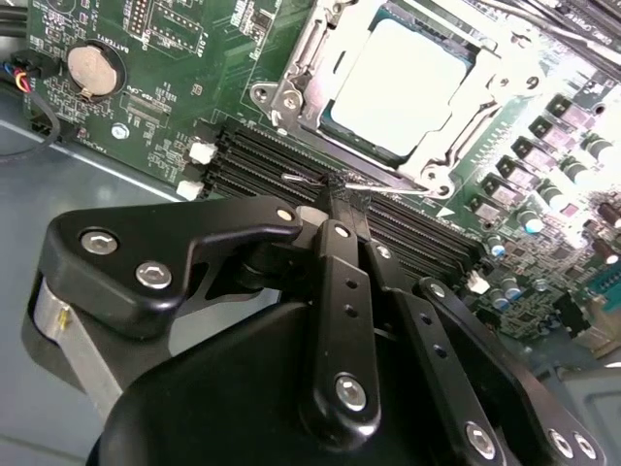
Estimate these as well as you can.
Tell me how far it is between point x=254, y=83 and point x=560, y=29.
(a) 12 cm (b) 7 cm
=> (a) 12 cm
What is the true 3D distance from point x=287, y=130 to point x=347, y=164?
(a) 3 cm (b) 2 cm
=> (a) 3 cm
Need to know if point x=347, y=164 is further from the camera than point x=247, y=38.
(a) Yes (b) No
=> (a) Yes
